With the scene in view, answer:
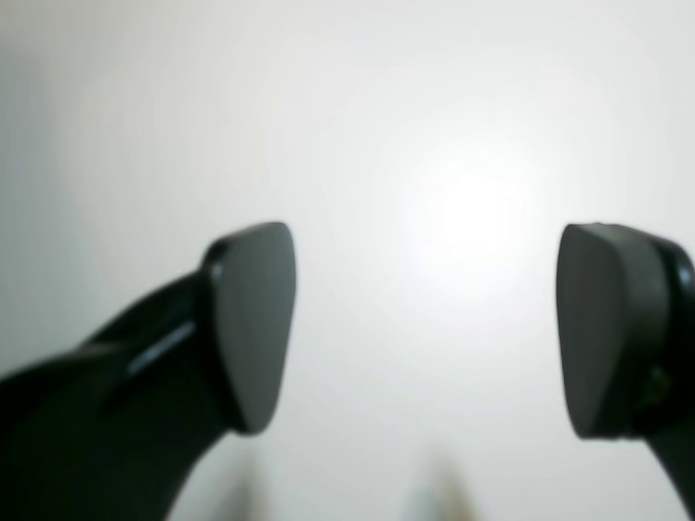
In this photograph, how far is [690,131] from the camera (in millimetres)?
231

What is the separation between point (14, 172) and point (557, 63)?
27.9cm

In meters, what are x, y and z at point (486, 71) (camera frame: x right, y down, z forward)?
(0.073, -0.099, 0.261)

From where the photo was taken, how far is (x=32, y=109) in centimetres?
29.2

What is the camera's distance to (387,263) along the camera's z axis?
23.0 cm

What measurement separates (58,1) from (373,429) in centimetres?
29.6

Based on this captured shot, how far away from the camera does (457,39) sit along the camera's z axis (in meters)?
0.271

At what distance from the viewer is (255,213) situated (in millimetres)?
250

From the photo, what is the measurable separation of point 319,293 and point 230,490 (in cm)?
8.7

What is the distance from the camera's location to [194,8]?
0.299 meters

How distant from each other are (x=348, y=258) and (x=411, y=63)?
11.4cm

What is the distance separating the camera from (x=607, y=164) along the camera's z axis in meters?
0.231

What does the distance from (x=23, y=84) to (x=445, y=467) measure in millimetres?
289

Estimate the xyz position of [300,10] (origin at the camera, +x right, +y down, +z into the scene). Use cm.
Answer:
(-2.3, -13.5, 28.9)

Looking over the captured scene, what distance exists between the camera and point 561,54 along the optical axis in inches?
10.19

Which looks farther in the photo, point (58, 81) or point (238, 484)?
point (58, 81)

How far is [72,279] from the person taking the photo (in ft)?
0.824

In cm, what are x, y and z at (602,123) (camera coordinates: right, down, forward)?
(12.8, -6.9, 24.0)

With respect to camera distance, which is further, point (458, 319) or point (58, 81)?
point (58, 81)

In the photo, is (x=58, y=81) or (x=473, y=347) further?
(x=58, y=81)

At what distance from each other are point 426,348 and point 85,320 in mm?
150
